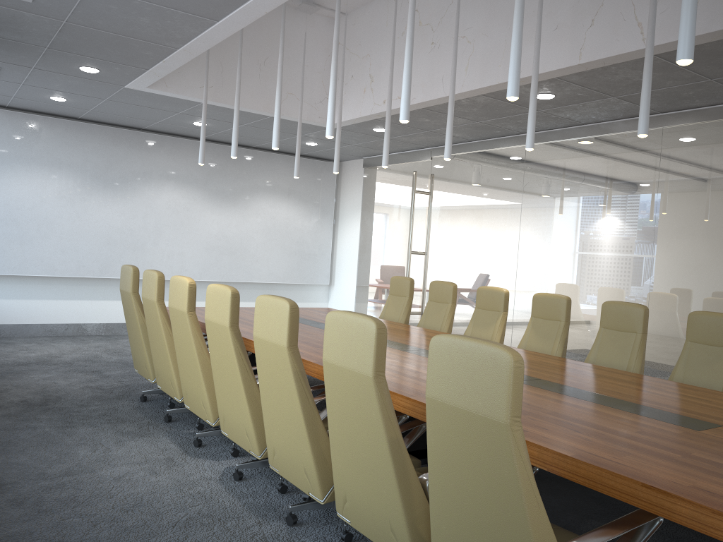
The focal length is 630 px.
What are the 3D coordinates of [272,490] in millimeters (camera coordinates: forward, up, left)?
(4348, -1522, 620)

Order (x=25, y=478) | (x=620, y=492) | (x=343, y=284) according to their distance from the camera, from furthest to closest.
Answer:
(x=343, y=284) > (x=25, y=478) > (x=620, y=492)

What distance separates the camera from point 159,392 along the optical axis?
6.50 metres

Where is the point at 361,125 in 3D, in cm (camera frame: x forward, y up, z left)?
(899, 209, 1)

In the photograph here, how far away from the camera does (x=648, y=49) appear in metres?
4.33

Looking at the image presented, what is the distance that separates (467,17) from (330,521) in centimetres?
535

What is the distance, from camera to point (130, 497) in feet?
13.4

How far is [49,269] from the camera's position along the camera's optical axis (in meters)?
9.81

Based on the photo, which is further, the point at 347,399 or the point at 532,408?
the point at 532,408

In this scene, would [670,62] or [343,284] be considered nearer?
[670,62]

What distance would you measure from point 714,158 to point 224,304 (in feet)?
18.1

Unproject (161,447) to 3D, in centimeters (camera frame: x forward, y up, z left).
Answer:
(509, -143, 163)

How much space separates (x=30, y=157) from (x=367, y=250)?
19.1 feet

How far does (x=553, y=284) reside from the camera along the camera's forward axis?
8.34 metres

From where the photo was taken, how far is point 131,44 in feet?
19.5

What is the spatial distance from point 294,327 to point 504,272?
6122 millimetres

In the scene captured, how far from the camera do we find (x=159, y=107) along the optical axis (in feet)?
28.6

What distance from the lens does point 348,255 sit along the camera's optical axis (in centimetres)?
1248

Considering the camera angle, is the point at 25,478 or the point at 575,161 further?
the point at 575,161

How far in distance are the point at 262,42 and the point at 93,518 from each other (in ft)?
21.3

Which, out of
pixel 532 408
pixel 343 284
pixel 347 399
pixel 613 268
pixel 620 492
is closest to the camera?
pixel 620 492

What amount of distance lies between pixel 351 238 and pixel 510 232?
13.6 ft

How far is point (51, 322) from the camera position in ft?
33.0
